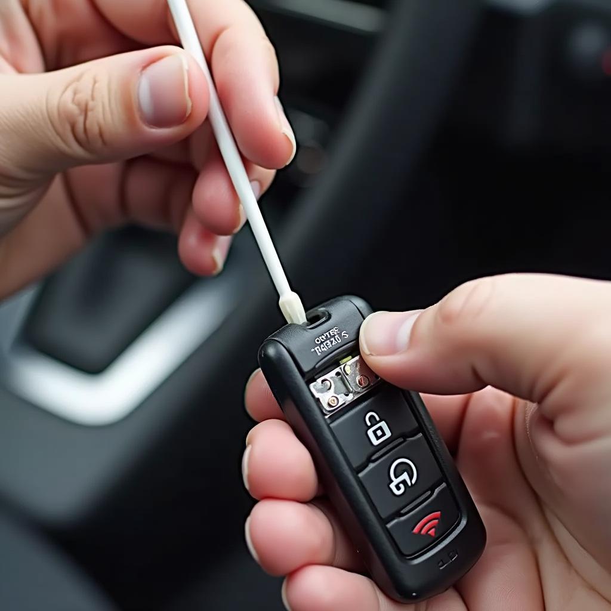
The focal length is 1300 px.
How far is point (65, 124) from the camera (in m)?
0.331
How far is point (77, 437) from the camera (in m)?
0.420
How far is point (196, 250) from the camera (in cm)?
39.3
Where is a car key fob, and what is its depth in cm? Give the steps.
Location: (374, 456)
Endpoints: (301, 326), (450, 585)
Apparent size = √((450 - 301)² + (585 - 326)²) = 299 px
Real size ≈ 7.2 cm
Depth = focal length · real size / apparent size = 1300 · 7.2 / 299 = 31.3 cm
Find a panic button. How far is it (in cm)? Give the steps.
Location: (425, 523)
Endpoints: (398, 545), (453, 500)
Apparent size = √((453 - 398)² + (545 - 500)²) = 71 px
Real size ≈ 1.7 cm
Depth = focal length · real size / apparent size = 1300 · 1.7 / 71 = 31.1 cm
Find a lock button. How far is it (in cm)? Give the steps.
Location: (374, 425)
Endpoints: (342, 448), (406, 401)
Apparent size = √((406 - 342)² + (448 - 401)²) = 79 px
Real size ≈ 1.9 cm
Depth = focal length · real size / apparent size = 1300 · 1.9 / 79 = 31.3 cm
